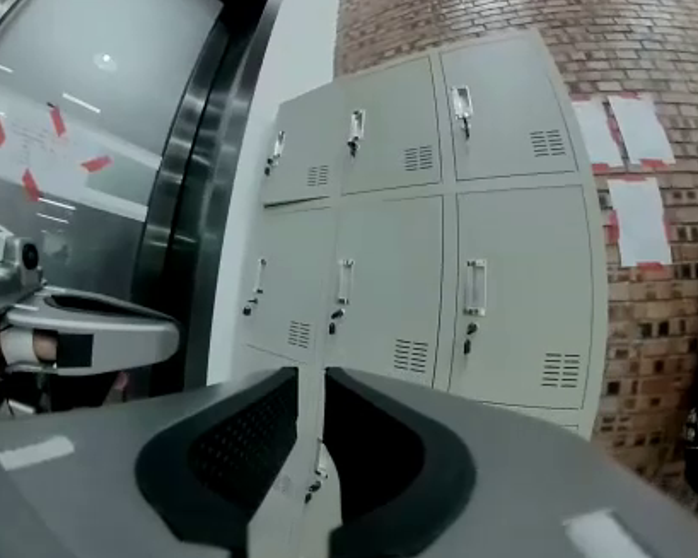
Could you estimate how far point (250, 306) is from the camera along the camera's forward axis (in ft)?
2.550

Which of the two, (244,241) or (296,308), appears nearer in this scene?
(296,308)

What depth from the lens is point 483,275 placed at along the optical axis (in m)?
0.488

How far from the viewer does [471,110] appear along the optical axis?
0.517m

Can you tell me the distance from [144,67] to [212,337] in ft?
3.254

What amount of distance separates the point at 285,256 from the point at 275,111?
0.617 m

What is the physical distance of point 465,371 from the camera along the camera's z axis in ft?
1.592

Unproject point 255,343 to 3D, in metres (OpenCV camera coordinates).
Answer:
(-0.280, 0.202, 0.747)

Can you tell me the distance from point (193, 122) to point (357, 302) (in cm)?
90.5

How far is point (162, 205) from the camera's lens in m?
0.718

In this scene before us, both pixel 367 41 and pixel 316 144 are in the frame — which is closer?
pixel 316 144

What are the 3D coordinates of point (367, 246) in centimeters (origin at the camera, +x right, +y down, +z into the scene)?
(4.6, -7.7, 61.5)

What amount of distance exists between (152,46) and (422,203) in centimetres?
111.7

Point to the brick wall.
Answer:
[661, 4]

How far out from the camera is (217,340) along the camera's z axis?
0.728 m

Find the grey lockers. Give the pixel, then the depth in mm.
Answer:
[458,243], 519 mm

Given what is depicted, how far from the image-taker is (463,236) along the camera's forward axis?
1.689 ft

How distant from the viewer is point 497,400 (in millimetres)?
449

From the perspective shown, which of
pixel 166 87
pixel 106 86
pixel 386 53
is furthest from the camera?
pixel 386 53
